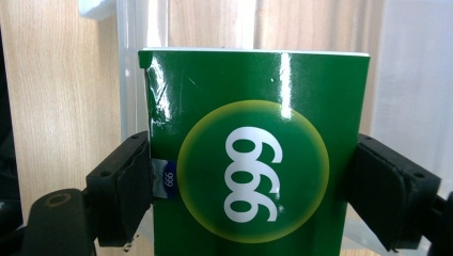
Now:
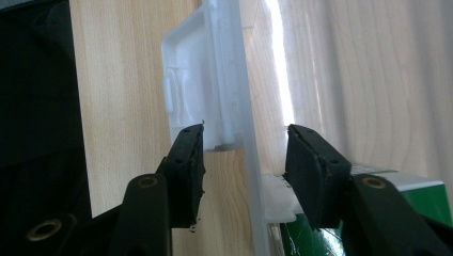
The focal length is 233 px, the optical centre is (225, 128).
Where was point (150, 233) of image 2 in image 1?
on the gripper
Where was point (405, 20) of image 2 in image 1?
out of view
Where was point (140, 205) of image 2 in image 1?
on the gripper
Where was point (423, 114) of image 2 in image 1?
[320, 42]
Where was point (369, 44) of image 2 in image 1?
out of view
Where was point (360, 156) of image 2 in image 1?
hidden
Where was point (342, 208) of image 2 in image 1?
on the gripper
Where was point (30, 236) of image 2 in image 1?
on the gripper
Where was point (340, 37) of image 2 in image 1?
out of view
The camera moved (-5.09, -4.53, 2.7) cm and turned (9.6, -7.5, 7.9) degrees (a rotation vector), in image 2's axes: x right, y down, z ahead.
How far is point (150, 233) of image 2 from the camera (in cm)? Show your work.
In image 1: it moves with the camera, so can't triangulate
Depth ≈ 5.2 cm
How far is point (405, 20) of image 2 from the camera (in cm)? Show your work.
In image 1: out of view, so can't triangulate
Depth ≈ 18.3 cm
